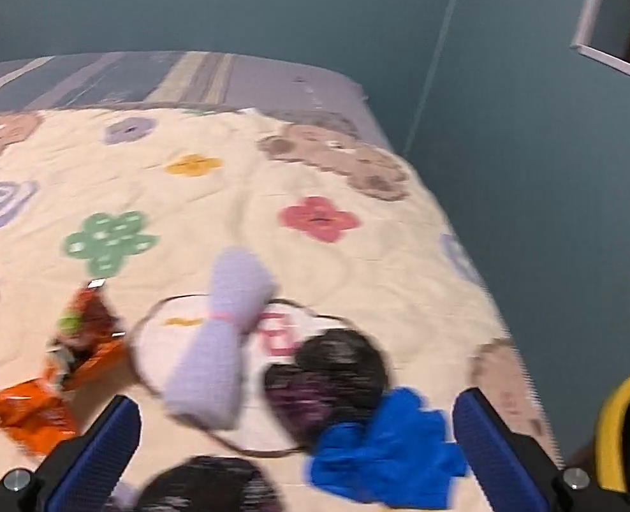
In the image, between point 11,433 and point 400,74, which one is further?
point 400,74

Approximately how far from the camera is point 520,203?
896mm

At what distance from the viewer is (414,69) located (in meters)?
1.465

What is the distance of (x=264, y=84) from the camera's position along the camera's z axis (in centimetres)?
102.9

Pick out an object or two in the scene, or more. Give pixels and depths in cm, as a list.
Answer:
- blue glove (385, 458): 21.3 cm
- lilac roll (219, 344): 25.1 cm
- orange wrapper (60, 375): 19.2 cm

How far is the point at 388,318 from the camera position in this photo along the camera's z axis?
1.111ft

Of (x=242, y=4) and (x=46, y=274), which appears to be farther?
(x=242, y=4)

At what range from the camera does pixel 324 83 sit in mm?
1180

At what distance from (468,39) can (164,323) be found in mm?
1391

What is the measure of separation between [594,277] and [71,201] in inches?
34.00

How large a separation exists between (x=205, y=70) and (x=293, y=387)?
3.746ft

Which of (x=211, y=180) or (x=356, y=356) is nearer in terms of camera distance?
(x=356, y=356)

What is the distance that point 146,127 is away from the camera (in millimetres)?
535

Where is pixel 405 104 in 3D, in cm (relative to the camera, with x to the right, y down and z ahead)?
(39.2, -65.3, 156.4)

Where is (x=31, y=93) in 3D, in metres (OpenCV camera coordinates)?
(-0.778, -0.477, 0.814)

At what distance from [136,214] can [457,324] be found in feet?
1.129

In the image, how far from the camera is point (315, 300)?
34.3cm

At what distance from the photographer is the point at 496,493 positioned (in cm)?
7.6
